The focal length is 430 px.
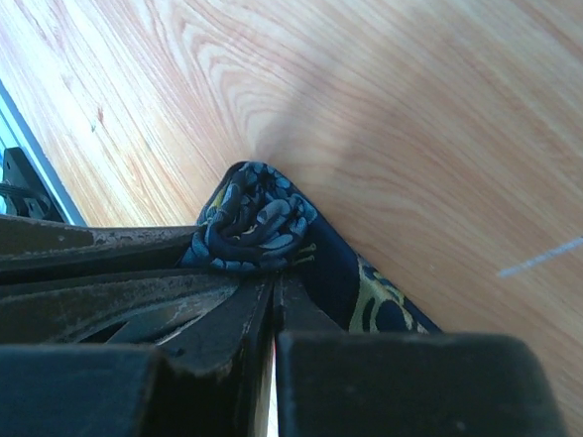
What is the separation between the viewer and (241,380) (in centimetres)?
6.9

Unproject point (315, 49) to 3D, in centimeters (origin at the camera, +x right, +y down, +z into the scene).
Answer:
(0.7, -4.9, 12.2)

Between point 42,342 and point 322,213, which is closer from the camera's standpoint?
point 42,342

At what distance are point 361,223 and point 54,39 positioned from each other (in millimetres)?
211

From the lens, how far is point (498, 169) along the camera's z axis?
0.322 feet

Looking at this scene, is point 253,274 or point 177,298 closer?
point 177,298

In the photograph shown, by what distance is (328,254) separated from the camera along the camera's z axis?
0.428ft

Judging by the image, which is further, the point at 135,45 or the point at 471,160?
the point at 135,45

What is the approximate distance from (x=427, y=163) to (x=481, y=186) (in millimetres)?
14

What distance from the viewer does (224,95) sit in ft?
0.504

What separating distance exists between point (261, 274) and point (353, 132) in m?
0.049

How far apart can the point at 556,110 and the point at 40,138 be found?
12.22 inches

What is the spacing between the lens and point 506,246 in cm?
10.2

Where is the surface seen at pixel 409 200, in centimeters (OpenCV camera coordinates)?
(3.2, -0.5, 11.6)

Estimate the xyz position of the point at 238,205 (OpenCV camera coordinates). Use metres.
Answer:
(-0.016, -0.004, 0.127)

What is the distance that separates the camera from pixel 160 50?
0.171 metres

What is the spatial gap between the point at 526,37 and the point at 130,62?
0.529 feet

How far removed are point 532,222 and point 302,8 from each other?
0.274 feet

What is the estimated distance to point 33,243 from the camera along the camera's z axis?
81 mm

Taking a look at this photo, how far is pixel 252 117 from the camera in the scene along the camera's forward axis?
5.79 inches

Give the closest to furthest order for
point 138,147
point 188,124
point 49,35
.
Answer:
point 188,124 → point 138,147 → point 49,35

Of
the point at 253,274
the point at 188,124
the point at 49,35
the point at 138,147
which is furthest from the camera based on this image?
the point at 49,35

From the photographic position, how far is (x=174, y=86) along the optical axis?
172 mm
